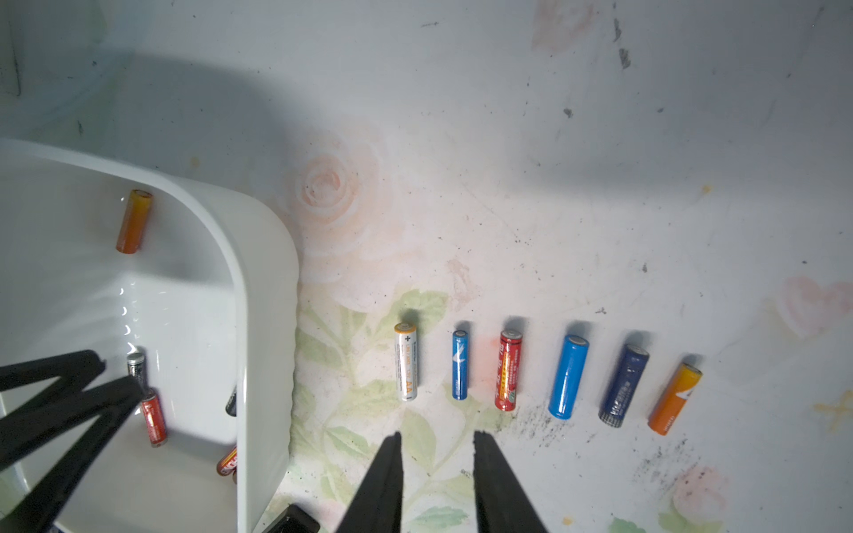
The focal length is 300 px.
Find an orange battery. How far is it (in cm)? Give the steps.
Location: (679, 389)
Endpoints: (654, 430), (692, 367)
Apparent size = √((692 − 654)² + (430 − 367)²) = 74 px
Real size ≈ 4.4 cm
Depth = focal length × real size ÷ apparent size = 300 × 4.4 ÷ 74 = 17.8 cm
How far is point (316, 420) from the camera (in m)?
0.231
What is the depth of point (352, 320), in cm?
20.6
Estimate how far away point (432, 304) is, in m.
0.195
